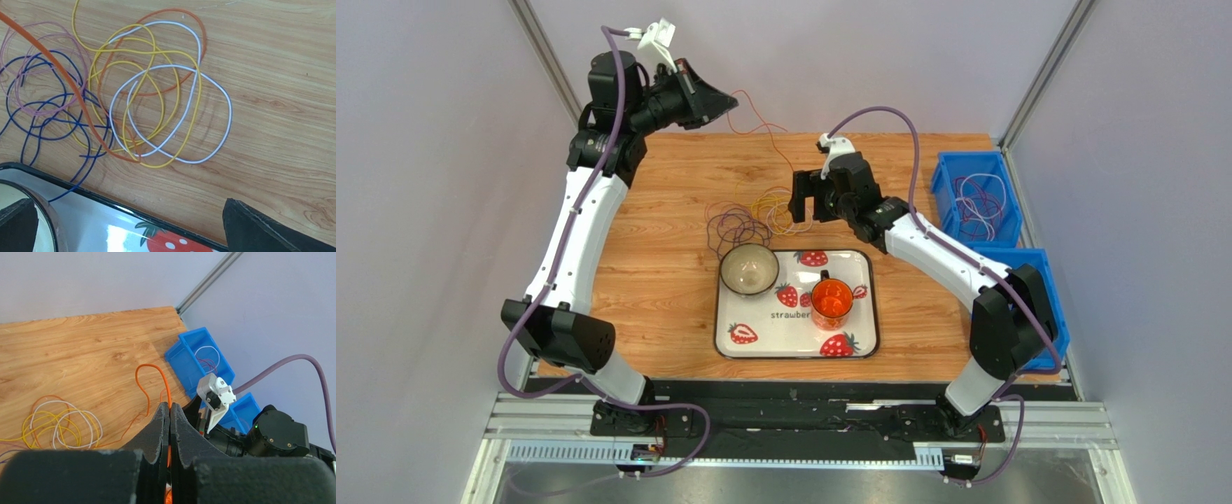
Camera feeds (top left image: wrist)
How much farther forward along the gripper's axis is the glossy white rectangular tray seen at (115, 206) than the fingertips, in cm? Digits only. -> 9.2
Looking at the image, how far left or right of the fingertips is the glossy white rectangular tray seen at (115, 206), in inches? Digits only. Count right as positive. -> -0.5
